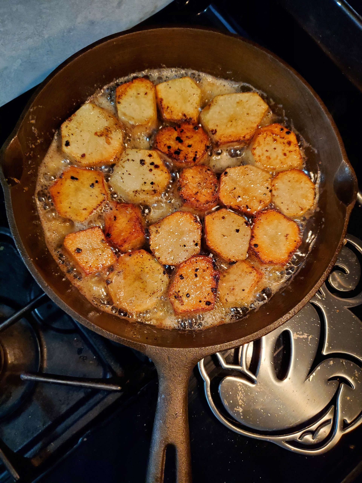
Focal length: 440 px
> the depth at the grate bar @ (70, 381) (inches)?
About 14.2 in.
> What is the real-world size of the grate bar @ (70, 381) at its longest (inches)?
About 3.3 in.
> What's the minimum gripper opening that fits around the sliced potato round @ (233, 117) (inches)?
About 1.7 in.
